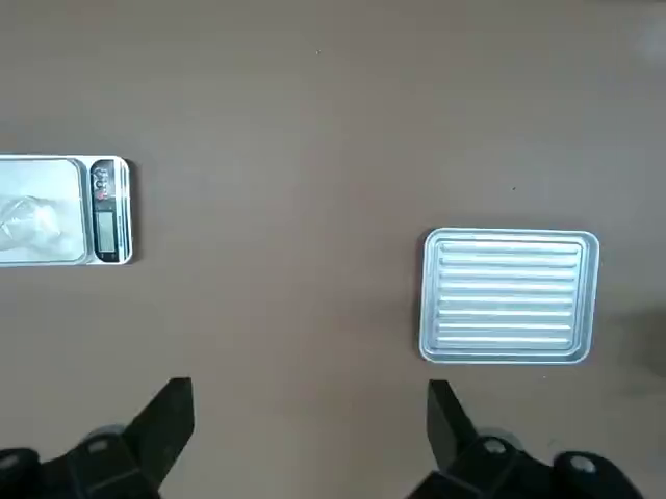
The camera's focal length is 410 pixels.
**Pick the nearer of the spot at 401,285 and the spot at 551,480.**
The spot at 551,480 is closer to the camera.

